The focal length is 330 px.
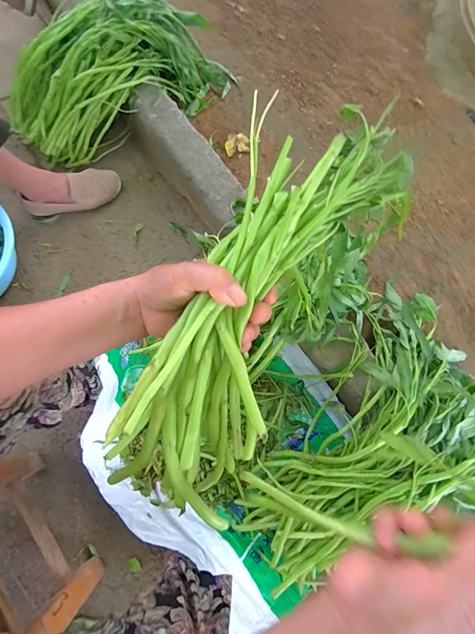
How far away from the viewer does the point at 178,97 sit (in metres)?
0.84

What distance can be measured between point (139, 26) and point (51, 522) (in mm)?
1069

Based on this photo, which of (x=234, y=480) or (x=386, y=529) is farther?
(x=234, y=480)

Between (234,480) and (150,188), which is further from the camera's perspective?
(150,188)

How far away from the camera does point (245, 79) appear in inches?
37.88

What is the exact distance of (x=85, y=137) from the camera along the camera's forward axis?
79.5 cm

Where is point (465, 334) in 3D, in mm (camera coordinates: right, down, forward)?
(529, 41, 754)

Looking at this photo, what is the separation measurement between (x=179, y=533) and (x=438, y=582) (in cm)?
51.6

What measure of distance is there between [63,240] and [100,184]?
0.17 m

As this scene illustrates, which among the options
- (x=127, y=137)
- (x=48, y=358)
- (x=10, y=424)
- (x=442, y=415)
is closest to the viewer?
(x=48, y=358)

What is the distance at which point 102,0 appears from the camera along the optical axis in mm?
704

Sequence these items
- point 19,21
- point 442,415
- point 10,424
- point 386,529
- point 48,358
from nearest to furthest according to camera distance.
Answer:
point 386,529 → point 48,358 → point 10,424 → point 442,415 → point 19,21

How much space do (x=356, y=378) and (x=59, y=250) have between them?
2.483 feet

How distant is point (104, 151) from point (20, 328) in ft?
2.52

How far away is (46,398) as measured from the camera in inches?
14.94

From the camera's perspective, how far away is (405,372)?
571 mm

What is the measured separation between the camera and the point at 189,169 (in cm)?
71.7

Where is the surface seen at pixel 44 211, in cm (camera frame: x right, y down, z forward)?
(-46.5, -25.5, 78.3)

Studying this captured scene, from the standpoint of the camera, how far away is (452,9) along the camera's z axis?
100.6cm

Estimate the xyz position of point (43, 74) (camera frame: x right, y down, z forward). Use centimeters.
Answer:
(-44.4, -55.4, 74.5)

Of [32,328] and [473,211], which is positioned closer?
[32,328]

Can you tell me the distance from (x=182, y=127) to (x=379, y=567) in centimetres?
82.4

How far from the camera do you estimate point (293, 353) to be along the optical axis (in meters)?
0.73
